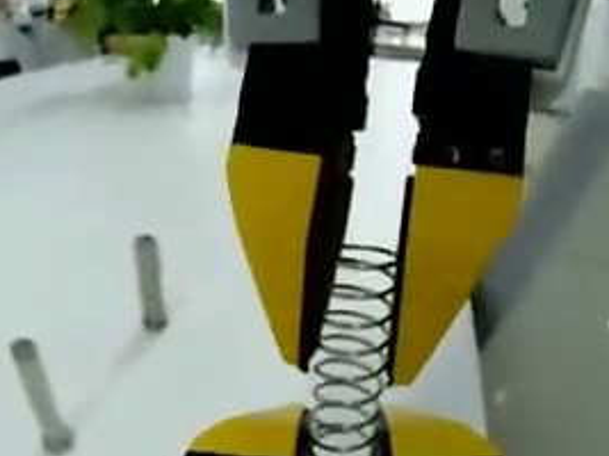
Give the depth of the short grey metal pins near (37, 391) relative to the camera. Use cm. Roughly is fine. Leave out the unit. 17
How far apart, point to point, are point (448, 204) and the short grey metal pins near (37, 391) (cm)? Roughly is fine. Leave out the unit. 18
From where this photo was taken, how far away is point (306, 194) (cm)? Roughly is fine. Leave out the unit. 9
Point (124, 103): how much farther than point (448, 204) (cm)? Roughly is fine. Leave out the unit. 78
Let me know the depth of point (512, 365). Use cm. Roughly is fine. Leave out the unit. 26
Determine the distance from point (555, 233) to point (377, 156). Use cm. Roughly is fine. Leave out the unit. 35
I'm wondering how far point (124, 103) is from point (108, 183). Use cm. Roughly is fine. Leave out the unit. 45
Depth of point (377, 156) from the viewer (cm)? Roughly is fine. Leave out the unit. 61
